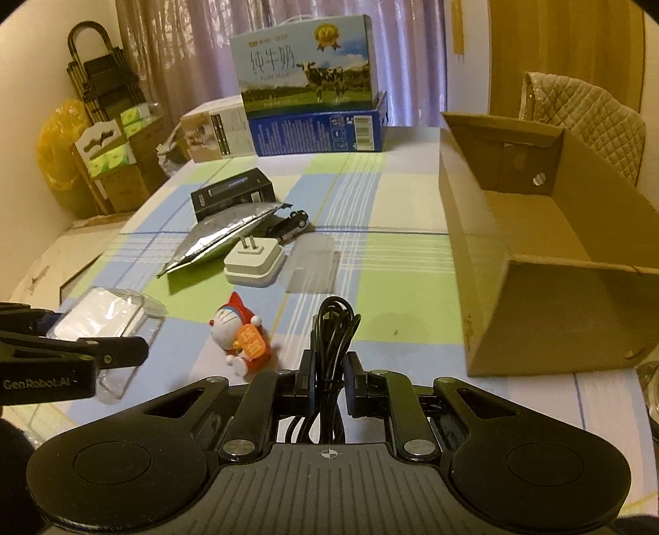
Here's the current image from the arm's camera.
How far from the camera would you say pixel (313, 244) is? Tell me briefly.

It's about 40.1cm away.

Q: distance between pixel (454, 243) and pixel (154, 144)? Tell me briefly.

Around 137.1cm.

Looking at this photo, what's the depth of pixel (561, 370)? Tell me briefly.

It's 21.1cm away.

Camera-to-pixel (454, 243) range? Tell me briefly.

Maybe 33.3cm.

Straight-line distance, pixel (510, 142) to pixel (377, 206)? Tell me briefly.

My estimate is 23.7cm.

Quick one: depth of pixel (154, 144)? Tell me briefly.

Estimated at 114.1cm.

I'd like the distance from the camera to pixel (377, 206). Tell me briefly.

About 44.5cm.

